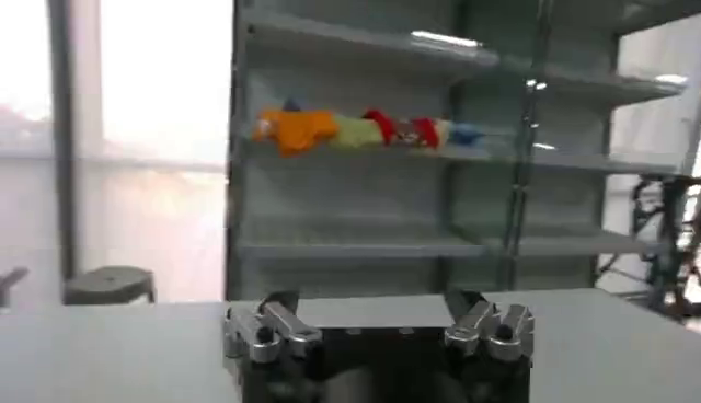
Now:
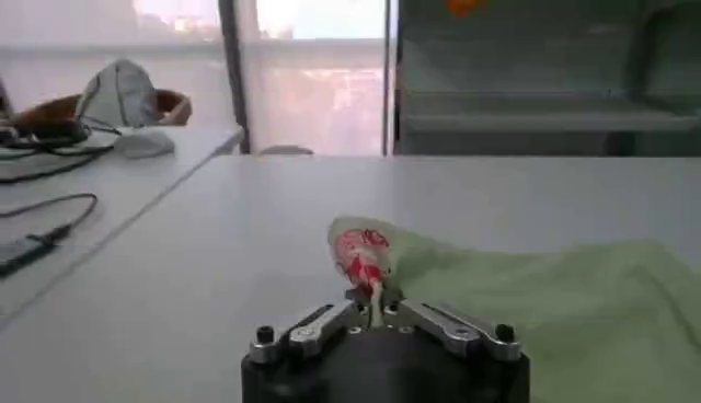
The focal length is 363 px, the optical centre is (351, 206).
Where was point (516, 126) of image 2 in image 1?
[345, 252]
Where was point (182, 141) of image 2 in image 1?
out of view
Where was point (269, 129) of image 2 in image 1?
[99, 248]
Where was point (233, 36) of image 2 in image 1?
[66, 148]
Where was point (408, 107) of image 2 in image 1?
[248, 233]
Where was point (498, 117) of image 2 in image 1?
[330, 244]
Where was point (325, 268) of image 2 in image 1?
out of view
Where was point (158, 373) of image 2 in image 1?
out of view
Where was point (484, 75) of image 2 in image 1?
[324, 201]
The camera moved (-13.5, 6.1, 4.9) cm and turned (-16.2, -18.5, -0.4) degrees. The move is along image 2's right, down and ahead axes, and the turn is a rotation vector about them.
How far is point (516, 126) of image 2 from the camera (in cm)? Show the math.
Same point in image 1: (345, 252)
Lens distortion: small
Without the rotation = (345, 252) rotated by (16.2, 18.5, 0.4) degrees = (467, 148)
Disparity in x = 467 - 516 = -49 px
Pixels from centre = 467 - 351 = 116 px
Depth = (focal length * move right - pixels from centre * move ahead) / disparity = (363 * (-13.5) - 116 * 4.9) / (-49) = (-4900.5 - 568.4) / (-49) = -5468.9 / (-49) = 111.6 cm
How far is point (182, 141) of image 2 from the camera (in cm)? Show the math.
Same point in image 1: out of view, so can't triangulate
Depth by eye ~ 71.2 cm
